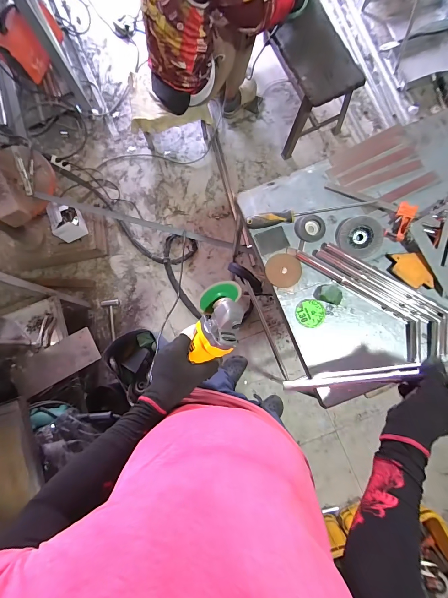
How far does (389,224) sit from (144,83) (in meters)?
1.572

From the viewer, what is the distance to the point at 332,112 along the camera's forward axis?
1.682m

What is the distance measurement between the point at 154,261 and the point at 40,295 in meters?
0.624

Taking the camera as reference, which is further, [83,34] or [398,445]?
[83,34]

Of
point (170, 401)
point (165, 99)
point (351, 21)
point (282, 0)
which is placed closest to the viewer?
point (170, 401)

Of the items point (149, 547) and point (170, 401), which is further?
point (170, 401)

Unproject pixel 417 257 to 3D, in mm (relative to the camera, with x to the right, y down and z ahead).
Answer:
(441, -93, 657)

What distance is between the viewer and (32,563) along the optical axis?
187 millimetres

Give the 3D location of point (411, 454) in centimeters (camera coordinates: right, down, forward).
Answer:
(27.6, 23.1, 41.2)

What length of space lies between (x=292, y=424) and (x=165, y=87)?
5.928ft

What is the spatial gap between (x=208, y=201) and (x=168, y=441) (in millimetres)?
1525

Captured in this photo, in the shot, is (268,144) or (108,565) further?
(268,144)

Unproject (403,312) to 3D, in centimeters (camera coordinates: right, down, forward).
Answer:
(40.4, 3.2, 64.3)

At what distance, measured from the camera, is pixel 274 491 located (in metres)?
0.300

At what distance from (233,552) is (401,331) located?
1.961 ft

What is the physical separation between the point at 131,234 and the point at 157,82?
2.539ft

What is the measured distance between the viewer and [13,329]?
46.33 inches

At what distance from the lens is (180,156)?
1788 mm

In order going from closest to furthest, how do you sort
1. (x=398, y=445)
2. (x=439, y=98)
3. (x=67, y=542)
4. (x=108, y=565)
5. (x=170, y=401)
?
(x=108, y=565) → (x=67, y=542) → (x=398, y=445) → (x=170, y=401) → (x=439, y=98)

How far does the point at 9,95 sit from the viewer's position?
1663 millimetres

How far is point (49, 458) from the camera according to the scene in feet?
2.893

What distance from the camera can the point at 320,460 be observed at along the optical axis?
1422mm

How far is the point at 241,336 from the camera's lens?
164.0 cm
